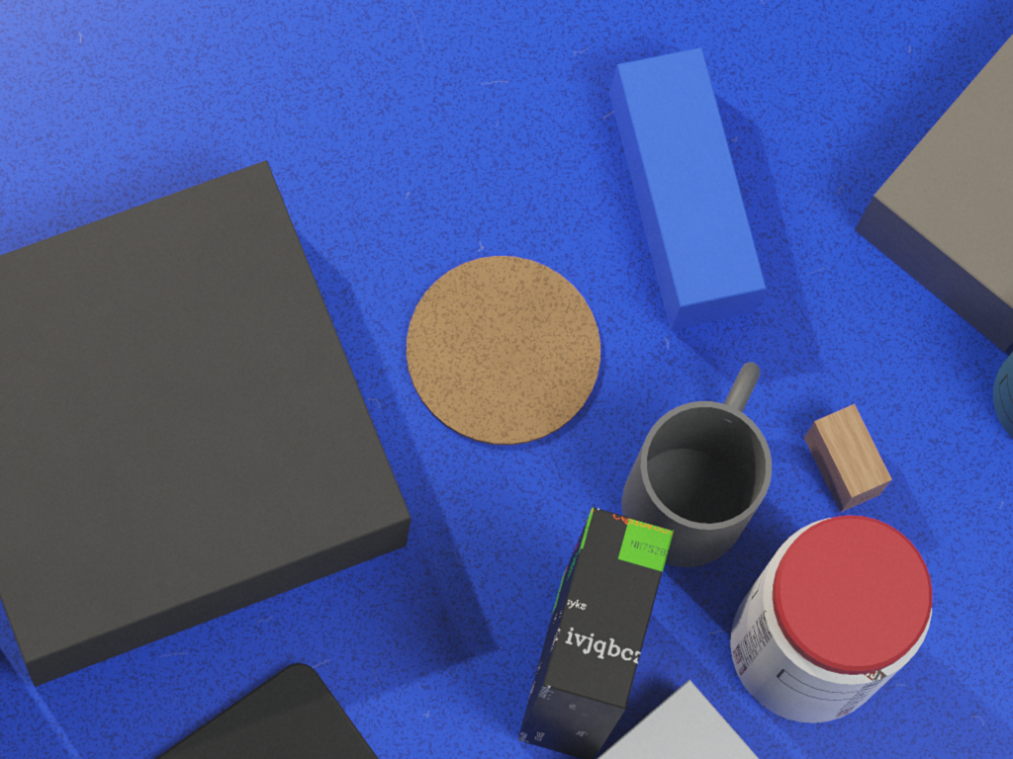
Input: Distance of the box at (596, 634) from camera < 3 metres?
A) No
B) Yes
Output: B
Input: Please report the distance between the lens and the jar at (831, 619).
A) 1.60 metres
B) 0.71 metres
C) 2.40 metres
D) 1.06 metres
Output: A
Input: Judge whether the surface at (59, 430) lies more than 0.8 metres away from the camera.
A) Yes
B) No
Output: A
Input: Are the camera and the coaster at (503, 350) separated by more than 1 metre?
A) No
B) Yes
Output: B
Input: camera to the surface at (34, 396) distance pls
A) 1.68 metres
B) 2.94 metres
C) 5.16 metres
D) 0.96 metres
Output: A
